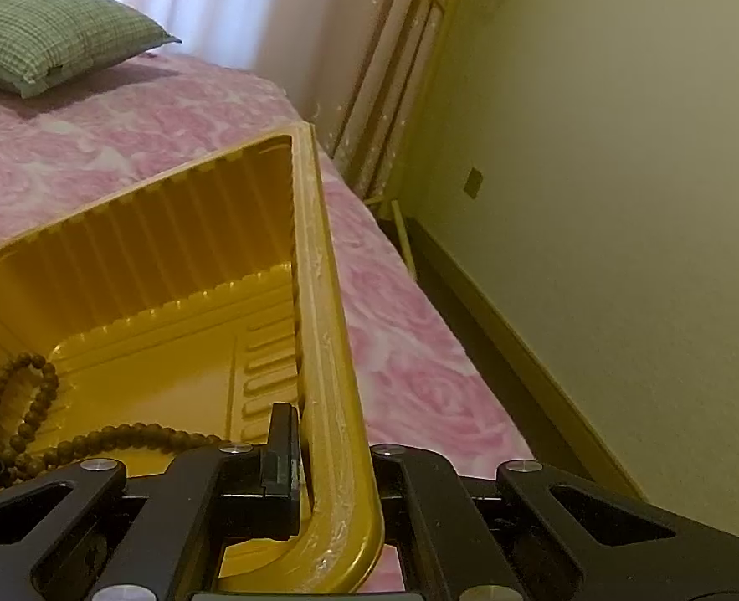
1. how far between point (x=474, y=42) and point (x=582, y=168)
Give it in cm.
Roughly 76.8 cm.
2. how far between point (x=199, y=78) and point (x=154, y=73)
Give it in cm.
Roughly 8.9 cm.
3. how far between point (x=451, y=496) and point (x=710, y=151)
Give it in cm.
Roughly 135.0 cm.
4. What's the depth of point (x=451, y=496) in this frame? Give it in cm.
Roughly 8.4 cm.
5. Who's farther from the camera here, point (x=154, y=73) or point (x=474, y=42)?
Point (x=474, y=42).
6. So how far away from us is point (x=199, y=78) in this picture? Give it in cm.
Roughly 111.1 cm.
